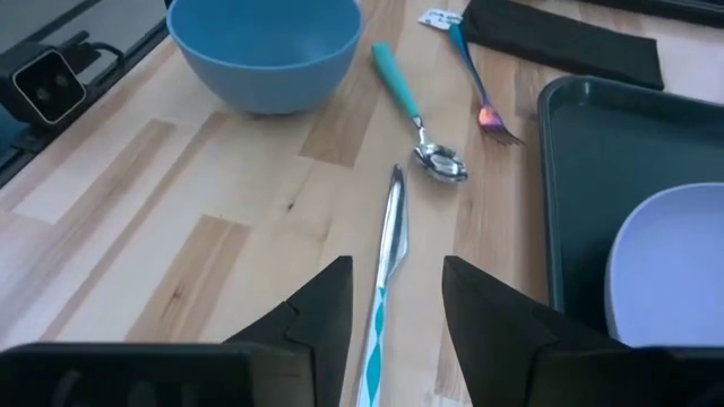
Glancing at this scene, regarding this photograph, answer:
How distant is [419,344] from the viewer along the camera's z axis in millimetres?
219

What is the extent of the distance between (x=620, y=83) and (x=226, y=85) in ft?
1.20

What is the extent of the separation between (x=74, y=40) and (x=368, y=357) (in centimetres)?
33.4

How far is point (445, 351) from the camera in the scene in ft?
0.71

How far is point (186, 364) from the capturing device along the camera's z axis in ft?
0.12

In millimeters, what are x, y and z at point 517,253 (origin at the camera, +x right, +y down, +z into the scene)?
(110, 34, 261)

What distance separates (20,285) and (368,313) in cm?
20.9

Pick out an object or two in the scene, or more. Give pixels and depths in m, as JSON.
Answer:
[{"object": "fork", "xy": [475, 70], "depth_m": 0.373}]

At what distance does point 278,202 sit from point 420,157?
117mm

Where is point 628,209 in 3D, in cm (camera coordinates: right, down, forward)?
(21.1, 0.3, 28.9)

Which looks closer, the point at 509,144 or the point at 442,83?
the point at 509,144

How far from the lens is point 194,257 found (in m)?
0.24

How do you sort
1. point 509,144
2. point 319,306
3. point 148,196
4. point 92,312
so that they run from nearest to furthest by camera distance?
point 319,306, point 92,312, point 148,196, point 509,144

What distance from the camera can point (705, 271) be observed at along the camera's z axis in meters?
0.25

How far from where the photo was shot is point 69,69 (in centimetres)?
28.2

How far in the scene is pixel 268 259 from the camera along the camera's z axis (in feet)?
0.79

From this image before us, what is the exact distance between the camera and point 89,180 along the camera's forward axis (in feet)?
0.87
